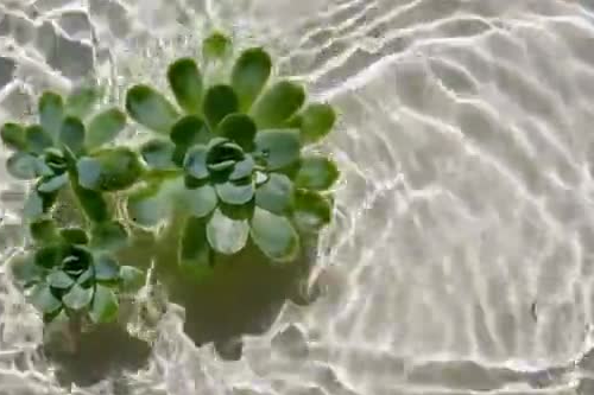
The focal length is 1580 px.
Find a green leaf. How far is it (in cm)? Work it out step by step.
Position in the image: (251, 75)
Edges: (241, 110), (258, 48)
Size in pixels = √((258 - 241)² + (110 - 48)²) = 64 px
True size ≈ 2.6 cm
Depth = focal length · true size / size in pixels = 1580 · 2.6 / 64 = 64.2 cm
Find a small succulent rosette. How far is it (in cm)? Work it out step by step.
Position in the image: (233, 158)
Edges: (181, 61), (288, 260)
Size in pixels = √((288 - 181)² + (260 - 61)²) = 226 px
True size ≈ 9.0 cm
Depth = focal length · true size / size in pixels = 1580 · 9.0 / 226 = 62.9 cm
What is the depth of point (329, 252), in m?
0.68
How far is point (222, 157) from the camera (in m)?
0.62
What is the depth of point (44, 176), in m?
0.64
